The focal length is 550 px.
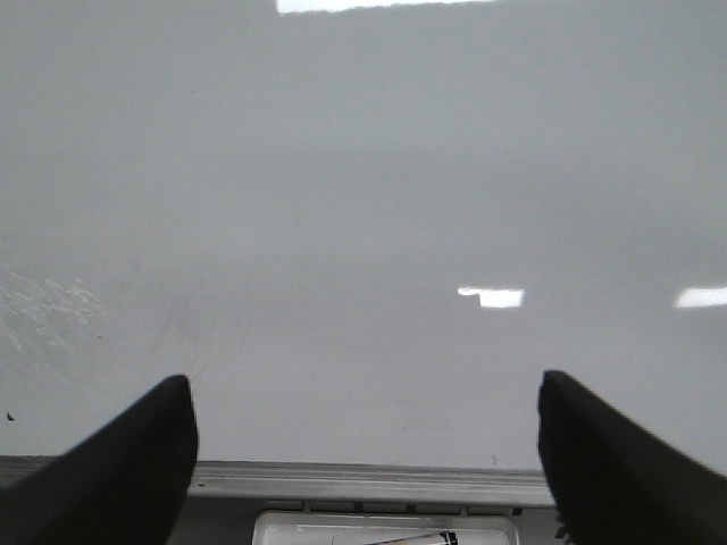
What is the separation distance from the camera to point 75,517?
68 mm

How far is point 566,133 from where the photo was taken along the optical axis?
11.50 inches

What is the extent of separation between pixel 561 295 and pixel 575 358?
0.034 m

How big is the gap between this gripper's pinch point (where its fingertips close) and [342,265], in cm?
18.9

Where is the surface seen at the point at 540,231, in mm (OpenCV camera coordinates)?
(91, -16, 296)

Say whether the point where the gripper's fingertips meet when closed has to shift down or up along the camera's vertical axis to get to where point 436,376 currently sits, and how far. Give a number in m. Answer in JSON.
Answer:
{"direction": "down", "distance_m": 0.031}

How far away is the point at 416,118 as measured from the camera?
0.296m

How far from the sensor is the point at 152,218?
0.307 metres

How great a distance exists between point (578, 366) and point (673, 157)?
0.119 m

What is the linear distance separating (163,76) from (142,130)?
0.031 metres

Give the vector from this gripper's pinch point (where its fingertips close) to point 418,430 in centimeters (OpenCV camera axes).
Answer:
(2.7, 6.1, 18.7)

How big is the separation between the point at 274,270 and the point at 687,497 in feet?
0.832

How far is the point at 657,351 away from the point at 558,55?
0.163 meters

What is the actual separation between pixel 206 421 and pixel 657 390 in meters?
0.244

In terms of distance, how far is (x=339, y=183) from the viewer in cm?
30.1

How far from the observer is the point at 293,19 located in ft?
0.966

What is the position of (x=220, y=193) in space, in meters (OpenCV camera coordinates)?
(-0.080, -0.037, 0.304)

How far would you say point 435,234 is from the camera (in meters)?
0.299

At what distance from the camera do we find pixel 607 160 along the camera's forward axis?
0.292m

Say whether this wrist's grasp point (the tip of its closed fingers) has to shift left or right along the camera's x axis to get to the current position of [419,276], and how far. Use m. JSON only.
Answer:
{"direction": "right", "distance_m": 0.027}

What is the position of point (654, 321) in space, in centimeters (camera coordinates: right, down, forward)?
(15.1, 3.2, 29.5)

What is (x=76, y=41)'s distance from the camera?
11.90 inches
